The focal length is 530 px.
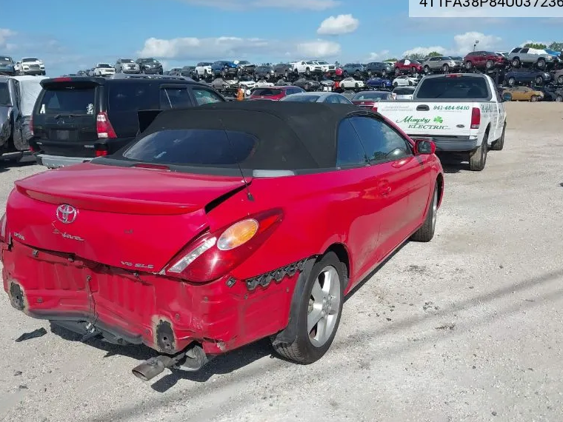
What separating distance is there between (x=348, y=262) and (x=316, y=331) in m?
0.54

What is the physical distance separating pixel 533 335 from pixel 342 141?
6.55 ft

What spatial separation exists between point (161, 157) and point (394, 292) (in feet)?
7.67

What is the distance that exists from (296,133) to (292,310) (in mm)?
1284

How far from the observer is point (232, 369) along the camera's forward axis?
345 centimetres

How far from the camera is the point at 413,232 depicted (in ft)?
18.0

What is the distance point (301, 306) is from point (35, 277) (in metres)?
1.64

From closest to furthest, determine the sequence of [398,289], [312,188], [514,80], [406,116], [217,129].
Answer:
[312,188] → [217,129] → [398,289] → [406,116] → [514,80]

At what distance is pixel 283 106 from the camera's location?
4173 mm

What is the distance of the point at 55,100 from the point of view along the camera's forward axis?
8.80m

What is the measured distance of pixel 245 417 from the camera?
2.92m

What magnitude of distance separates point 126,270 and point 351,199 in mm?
1617

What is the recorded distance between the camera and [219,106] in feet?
14.0

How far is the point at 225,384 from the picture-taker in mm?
3261

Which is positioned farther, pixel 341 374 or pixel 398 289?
pixel 398 289

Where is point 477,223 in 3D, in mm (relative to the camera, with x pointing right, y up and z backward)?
(2622, -164, -7167)

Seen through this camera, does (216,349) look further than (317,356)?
No

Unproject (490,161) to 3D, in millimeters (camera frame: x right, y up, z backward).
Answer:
(5068, 1216, -13033)

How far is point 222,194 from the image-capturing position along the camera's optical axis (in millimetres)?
2865

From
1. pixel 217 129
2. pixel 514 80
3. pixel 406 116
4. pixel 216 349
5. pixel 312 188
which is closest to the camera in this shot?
pixel 216 349

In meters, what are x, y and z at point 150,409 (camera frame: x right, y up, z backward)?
(-0.75, -1.13, -3.01)

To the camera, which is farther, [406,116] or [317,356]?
[406,116]

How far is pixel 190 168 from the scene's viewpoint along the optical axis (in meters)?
3.51
